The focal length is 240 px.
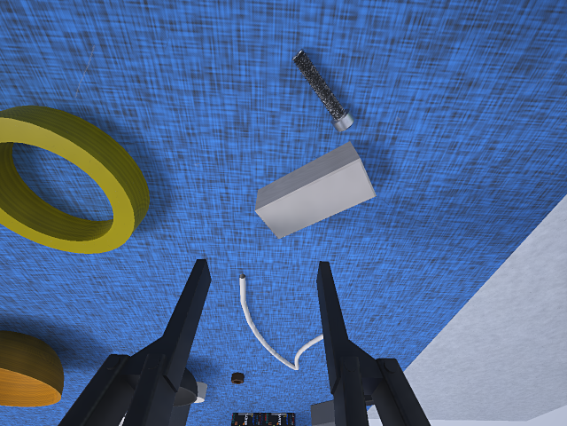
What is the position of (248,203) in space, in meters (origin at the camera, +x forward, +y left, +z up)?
(0.188, 0.027, 0.007)

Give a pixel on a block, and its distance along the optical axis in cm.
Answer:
(314, 192), 14.8 cm

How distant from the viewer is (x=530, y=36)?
124 mm

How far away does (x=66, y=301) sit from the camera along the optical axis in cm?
26.8

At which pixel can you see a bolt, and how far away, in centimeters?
(323, 92), 13.2 centimeters

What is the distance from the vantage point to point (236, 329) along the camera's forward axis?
1.008ft

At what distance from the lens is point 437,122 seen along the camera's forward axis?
15.0cm

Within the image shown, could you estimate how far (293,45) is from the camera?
12.6cm

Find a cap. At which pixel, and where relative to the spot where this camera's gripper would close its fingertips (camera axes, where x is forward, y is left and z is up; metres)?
[201,391], offset (0.270, 0.128, -0.271)

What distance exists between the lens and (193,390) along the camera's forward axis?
344 mm

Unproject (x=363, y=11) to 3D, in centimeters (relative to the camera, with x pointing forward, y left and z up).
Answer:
(11.8, -3.9, 9.9)

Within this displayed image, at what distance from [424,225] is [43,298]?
15.66 inches

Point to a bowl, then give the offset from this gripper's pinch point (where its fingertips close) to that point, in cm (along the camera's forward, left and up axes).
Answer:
(30, 364), offset (14.0, 28.2, -14.2)

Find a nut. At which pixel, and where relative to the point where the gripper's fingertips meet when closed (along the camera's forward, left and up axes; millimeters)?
(237, 378), offset (247, 62, -232)

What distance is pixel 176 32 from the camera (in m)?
0.12

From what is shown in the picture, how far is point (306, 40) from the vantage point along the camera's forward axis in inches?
4.91

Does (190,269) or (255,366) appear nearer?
(190,269)

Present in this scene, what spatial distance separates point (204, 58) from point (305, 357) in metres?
0.38

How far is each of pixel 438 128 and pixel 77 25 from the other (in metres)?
0.21

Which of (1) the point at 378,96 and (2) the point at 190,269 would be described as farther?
(2) the point at 190,269

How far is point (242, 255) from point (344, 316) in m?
0.15

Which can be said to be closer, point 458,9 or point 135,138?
point 458,9
